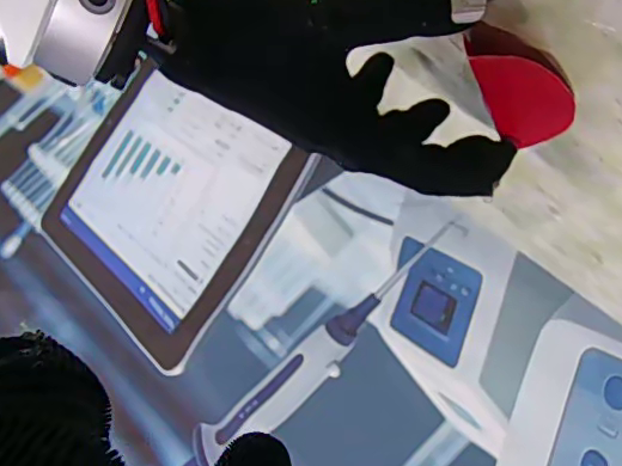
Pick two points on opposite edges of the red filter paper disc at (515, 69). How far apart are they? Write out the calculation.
Real size ≈ 6.1 cm
Edge pixels: (497, 26), (547, 140)
Size in the image = √((547 - 497)² + (140 - 26)²) = 124 px
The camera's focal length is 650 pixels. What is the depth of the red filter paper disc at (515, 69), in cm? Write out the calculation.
Depth = focal length · real size / size in the image = 650 · 6.1 / 124 = 32.0 cm
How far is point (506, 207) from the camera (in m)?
0.549
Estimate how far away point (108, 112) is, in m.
0.988
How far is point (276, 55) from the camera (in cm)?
27.0
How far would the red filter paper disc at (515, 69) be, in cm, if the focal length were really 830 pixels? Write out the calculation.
Depth = focal length · real size / size in the image = 830 · 6.1 / 124 = 40.8 cm
